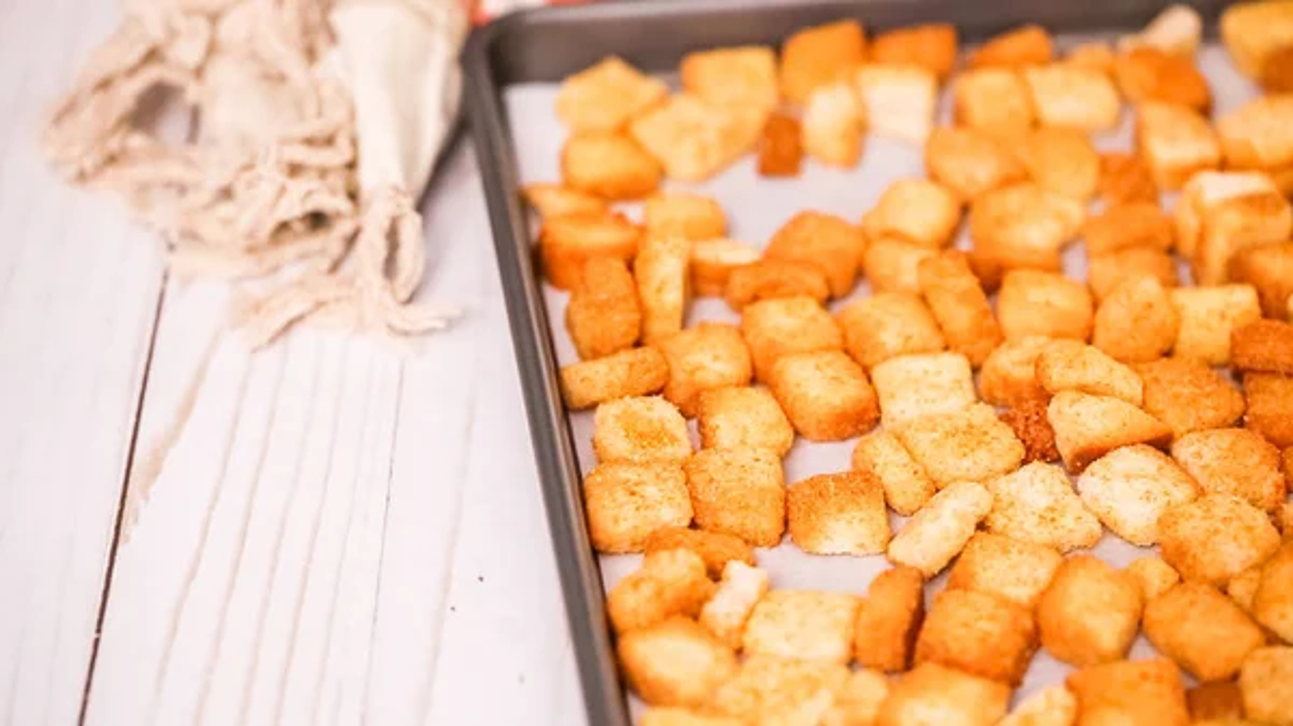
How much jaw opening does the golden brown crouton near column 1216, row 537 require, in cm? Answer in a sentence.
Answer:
Width-wise, the golden brown crouton near column 1216, row 537 comes in at 2.0 cm.
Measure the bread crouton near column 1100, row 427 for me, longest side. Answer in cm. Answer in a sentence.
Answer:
Taking its longest dimension, the bread crouton near column 1100, row 427 measures about 2.2 cm.
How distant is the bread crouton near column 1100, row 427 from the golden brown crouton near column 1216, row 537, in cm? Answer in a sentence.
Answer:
The distance of the golden brown crouton near column 1216, row 537 from the bread crouton near column 1100, row 427 is about 3.2 cm.
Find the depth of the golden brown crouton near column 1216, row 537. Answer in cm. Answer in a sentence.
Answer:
The distance between the lens and the golden brown crouton near column 1216, row 537 is 40.2 cm.
